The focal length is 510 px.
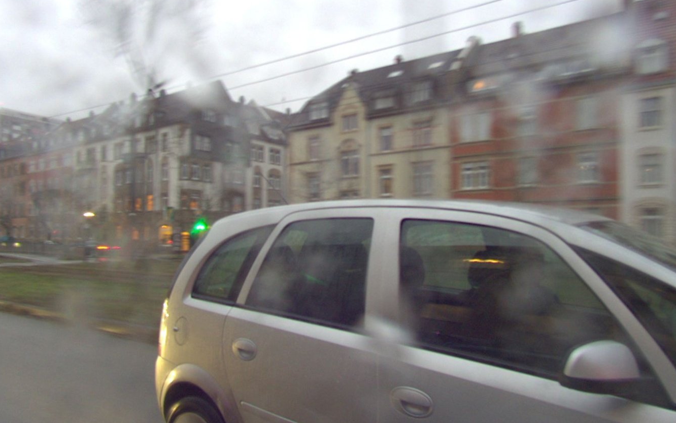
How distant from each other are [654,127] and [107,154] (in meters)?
61.4

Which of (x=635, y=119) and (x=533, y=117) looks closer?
(x=635, y=119)

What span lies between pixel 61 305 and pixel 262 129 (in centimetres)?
6332

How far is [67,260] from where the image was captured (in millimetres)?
31978

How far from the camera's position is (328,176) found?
46.0 metres

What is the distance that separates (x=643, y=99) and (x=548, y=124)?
5456mm

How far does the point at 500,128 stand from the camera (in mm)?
37478

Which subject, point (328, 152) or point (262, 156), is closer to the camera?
point (328, 152)

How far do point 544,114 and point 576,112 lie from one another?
192 centimetres

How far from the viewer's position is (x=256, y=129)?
68.9 m

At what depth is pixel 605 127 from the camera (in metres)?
33.8

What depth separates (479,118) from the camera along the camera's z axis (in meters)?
38.5

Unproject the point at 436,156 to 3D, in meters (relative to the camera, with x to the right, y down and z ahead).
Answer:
(7.61, -4.12, 40.15)

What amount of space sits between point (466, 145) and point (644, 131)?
36.2 feet

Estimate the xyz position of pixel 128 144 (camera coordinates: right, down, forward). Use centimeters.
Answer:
(-2740, -846, 6437)

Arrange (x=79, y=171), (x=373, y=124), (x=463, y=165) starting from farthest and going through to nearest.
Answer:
(x=79, y=171) > (x=373, y=124) > (x=463, y=165)

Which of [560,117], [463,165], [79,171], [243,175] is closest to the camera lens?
[560,117]

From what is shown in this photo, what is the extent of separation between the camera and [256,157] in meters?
67.9

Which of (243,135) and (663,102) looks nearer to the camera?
(663,102)

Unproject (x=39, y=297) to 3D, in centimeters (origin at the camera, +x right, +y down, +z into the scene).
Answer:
(-643, 179, 1041)

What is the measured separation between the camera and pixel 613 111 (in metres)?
33.6

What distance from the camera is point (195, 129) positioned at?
194 ft

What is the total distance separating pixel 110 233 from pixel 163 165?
547 inches
